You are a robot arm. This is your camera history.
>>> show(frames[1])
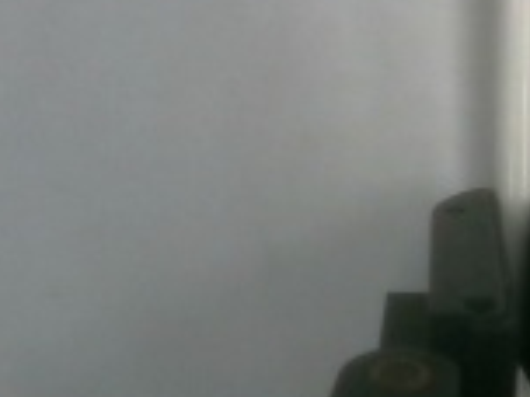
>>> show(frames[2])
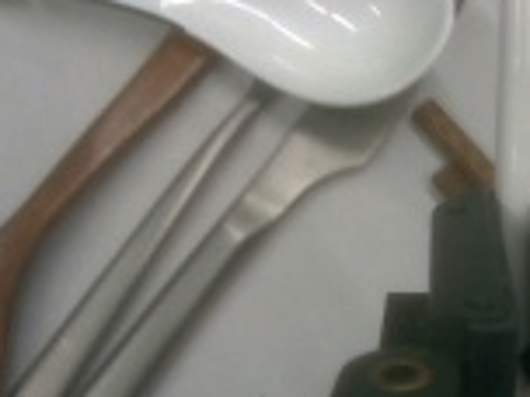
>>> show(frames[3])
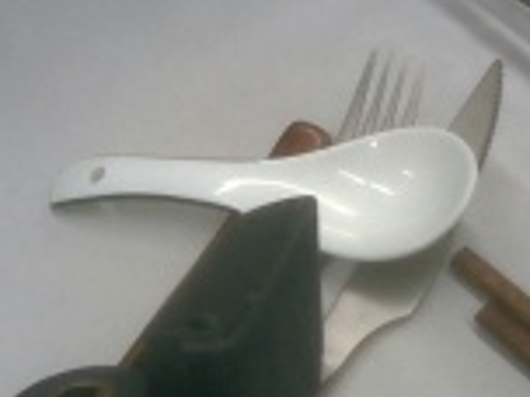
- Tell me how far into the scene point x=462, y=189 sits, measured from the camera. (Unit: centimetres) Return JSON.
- {"answer_cm": 19.3}
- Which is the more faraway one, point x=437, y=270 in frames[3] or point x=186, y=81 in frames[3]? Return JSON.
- {"answer": "point x=186, y=81 in frames[3]"}
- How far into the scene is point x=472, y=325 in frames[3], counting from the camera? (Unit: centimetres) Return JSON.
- {"answer_cm": 20.1}
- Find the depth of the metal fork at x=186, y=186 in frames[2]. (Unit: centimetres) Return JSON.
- {"answer_cm": 19.7}
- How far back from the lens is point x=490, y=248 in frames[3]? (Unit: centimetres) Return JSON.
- {"answer_cm": 21.2}
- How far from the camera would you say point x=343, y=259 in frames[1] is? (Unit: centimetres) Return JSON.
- {"answer_cm": 11.6}
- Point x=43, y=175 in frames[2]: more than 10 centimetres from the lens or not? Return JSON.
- {"answer": true}
